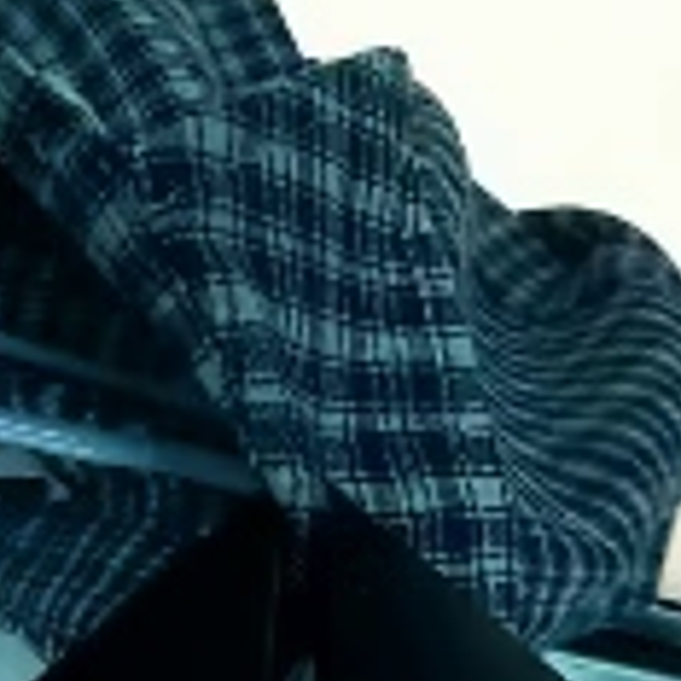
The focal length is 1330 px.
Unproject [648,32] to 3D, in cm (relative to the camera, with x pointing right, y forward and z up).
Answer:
(11.0, 48.6, 11.0)

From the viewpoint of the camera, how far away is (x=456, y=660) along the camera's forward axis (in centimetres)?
11.1

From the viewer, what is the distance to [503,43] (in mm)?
494

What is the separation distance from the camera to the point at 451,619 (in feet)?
0.393

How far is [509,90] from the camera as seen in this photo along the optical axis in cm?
49.5

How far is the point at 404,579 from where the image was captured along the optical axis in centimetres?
12.9

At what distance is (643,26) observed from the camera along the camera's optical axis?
48.6 centimetres

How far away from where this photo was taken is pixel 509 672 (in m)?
0.109

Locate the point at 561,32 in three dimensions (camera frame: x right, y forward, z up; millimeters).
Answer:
(80, 490, 112)

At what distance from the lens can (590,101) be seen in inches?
19.37

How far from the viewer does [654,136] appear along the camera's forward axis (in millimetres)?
490

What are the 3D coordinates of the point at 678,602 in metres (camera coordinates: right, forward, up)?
(0.128, 0.509, -0.100)
